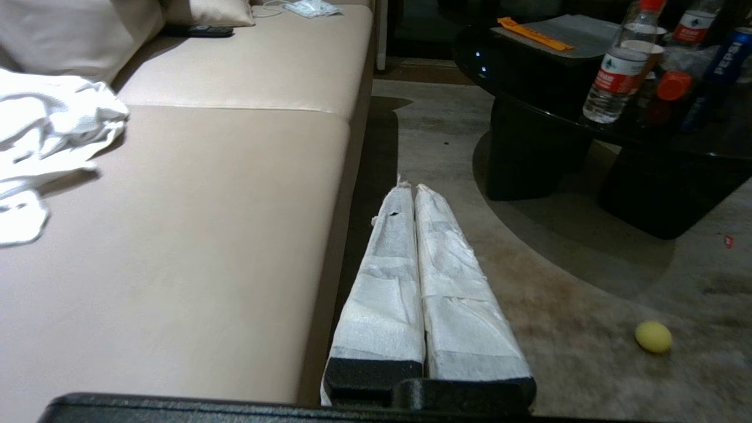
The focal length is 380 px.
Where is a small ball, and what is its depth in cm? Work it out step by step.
Pixel: (653, 337)
Edges: (645, 351), (662, 325)
Span in pixels = √((662 - 645)² + (351 - 325)²) = 31 px
Real span ≈ 6.9 cm
Depth = focal length × real span / span in pixels = 380 × 6.9 / 31 = 84.6 cm
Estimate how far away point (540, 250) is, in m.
1.08
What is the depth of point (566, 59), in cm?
100.6
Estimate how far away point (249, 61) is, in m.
0.92
